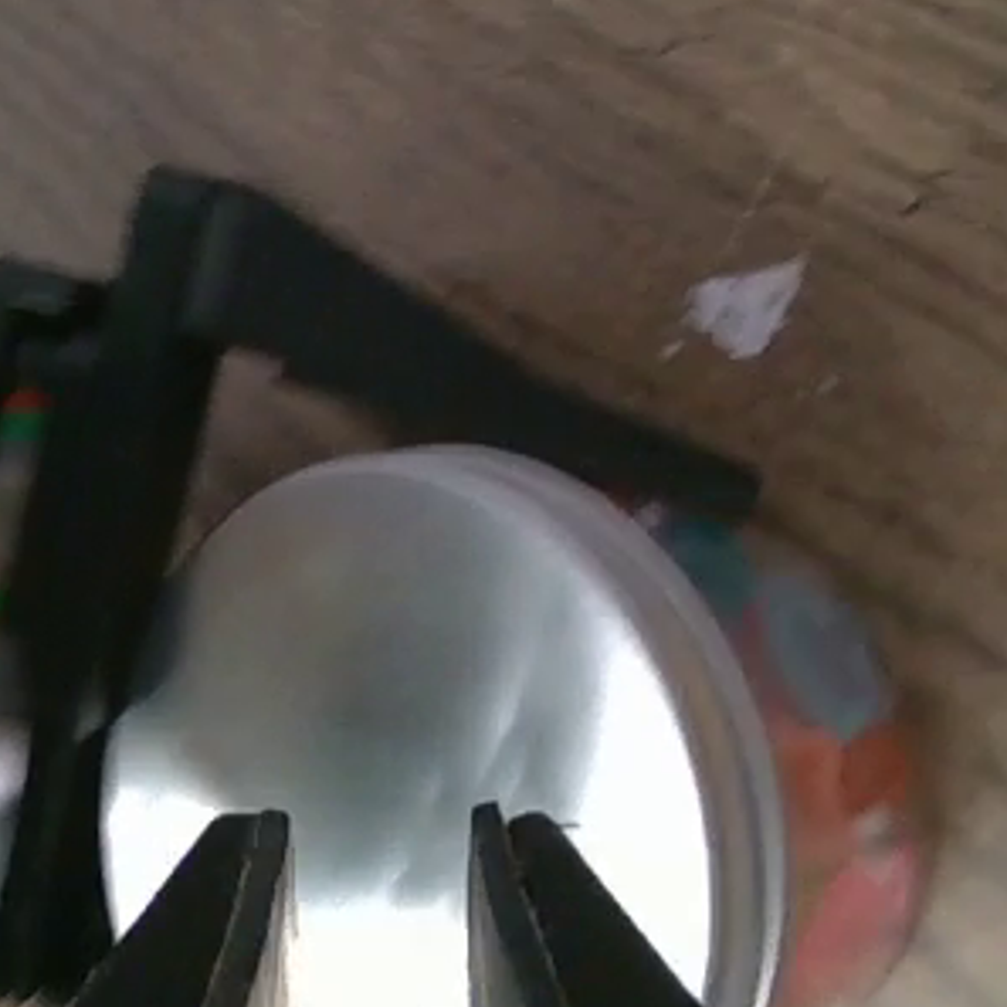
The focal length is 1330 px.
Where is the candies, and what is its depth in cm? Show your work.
Pixel: (845, 771)
Edge pixels: (761, 539), (865, 992)
Size in pixels = sqrt((865 - 761)^2 + (992 - 539)^2) = 465 px
True size ≈ 5.7 cm
Distance = focal length * true size / size in pixels = 1330 * 5.7 / 465 = 16.3 cm
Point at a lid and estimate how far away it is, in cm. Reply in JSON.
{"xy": [415, 686], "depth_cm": 13.9}
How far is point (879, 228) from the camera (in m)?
0.175
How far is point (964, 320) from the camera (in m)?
0.168
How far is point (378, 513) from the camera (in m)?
0.144
